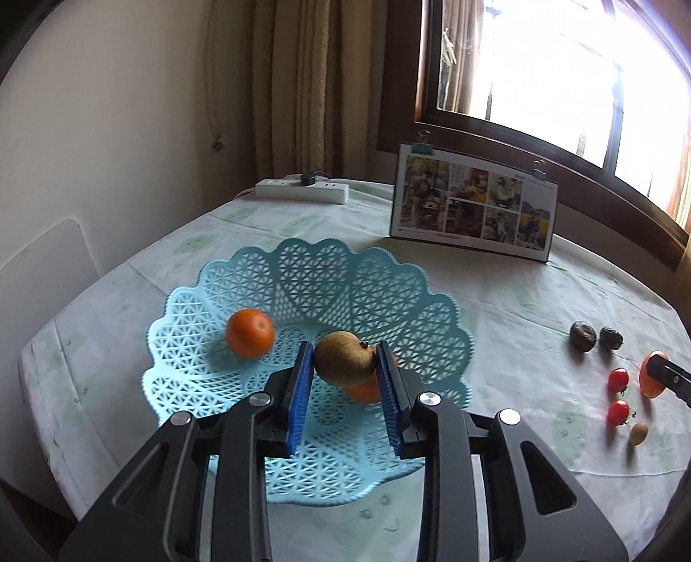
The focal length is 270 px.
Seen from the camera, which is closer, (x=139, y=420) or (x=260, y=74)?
(x=139, y=420)

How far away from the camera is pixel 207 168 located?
26.38 inches

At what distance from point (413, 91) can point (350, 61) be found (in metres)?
0.21

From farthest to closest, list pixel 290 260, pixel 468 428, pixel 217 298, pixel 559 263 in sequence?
pixel 559 263 → pixel 290 260 → pixel 217 298 → pixel 468 428

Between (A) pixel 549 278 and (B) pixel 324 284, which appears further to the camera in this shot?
(A) pixel 549 278

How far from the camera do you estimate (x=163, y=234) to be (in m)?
0.61

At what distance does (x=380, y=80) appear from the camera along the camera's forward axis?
65.1 centimetres

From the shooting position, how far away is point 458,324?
17.0 centimetres

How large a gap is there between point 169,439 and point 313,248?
210 millimetres

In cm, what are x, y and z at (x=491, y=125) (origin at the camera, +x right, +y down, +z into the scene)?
(48.8, -51.9, 66.0)

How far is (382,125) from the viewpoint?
739 mm

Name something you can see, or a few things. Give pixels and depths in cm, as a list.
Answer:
- white power strip [302,191]: 48.3 cm
- pale blue lattice basket [315,259]: 24.9 cm
- tangerine [250,333]: 18.0 cm
- brown kiwi [343,359]: 10.6 cm

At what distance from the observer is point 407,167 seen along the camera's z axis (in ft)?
1.14

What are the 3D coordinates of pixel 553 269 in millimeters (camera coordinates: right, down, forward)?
(359, -23, 348)

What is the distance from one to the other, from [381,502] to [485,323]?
0.660ft

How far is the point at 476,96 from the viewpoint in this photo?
699 mm

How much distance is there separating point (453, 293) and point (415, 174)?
0.18 m

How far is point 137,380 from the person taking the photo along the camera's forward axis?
6.45 inches
